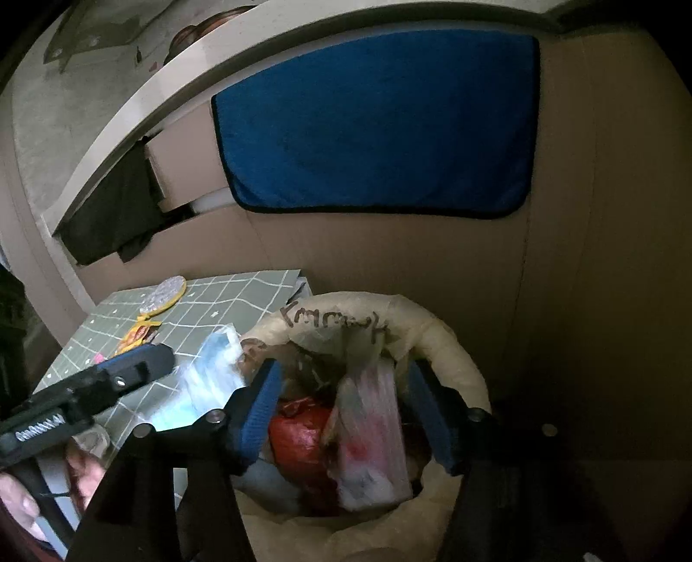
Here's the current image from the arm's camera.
(1) How far off is pixel (499, 294) from whoever took this picture (inches)?
Solution: 12.9
(2) Measure how far pixel (345, 216) and pixel (500, 474) are from each other. Report lengths in inches.
Solution: 12.1
(3) Is pixel (314, 322) or pixel (500, 474) the nearer one?
Solution: pixel (500, 474)
